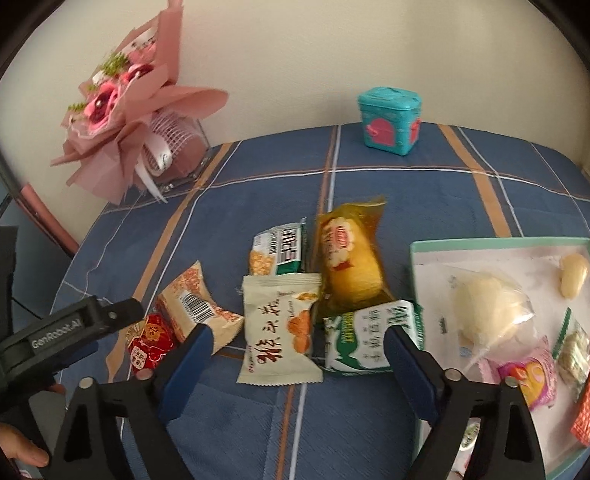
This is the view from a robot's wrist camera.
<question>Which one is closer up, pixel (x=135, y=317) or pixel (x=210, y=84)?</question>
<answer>pixel (x=135, y=317)</answer>
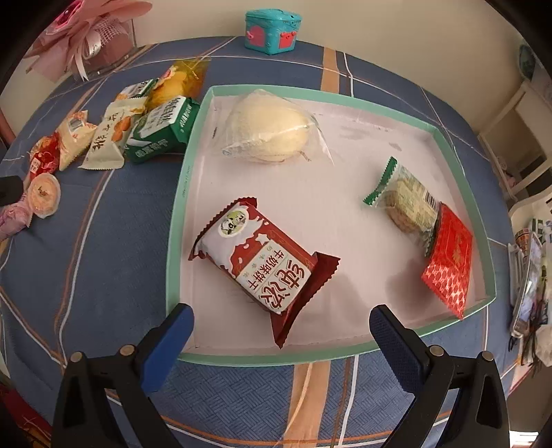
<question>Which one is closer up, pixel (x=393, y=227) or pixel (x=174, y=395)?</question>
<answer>pixel (x=174, y=395)</answer>
